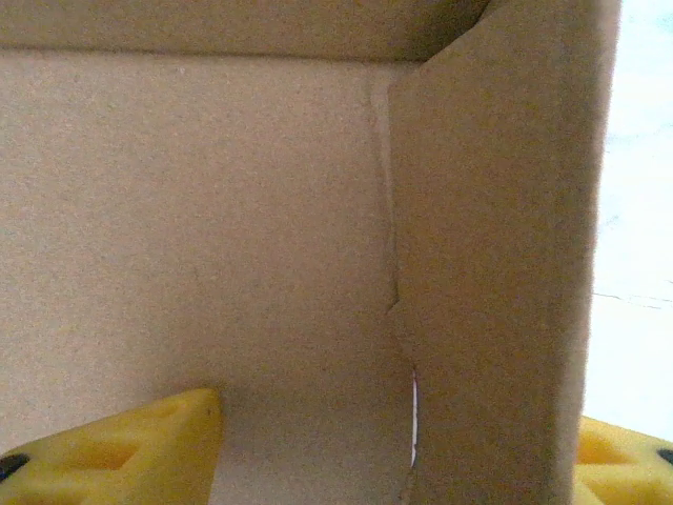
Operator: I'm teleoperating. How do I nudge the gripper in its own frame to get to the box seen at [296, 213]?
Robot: 0.4 inches left / 1.4 inches up / 1.1 inches forward.
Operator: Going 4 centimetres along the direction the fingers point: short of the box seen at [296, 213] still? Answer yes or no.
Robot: no
